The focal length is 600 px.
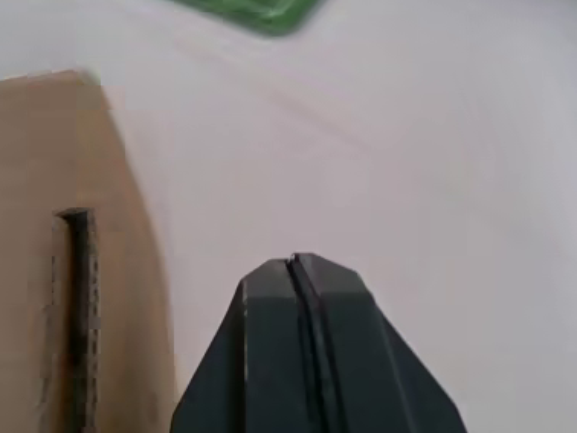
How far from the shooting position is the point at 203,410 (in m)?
0.06

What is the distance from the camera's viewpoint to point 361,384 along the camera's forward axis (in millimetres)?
64

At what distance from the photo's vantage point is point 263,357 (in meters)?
0.07

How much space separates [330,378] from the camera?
6.4 centimetres

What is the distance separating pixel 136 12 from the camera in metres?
0.27

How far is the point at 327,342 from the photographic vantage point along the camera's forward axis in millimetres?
69

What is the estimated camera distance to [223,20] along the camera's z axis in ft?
0.90

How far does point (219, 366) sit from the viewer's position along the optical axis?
0.07 meters
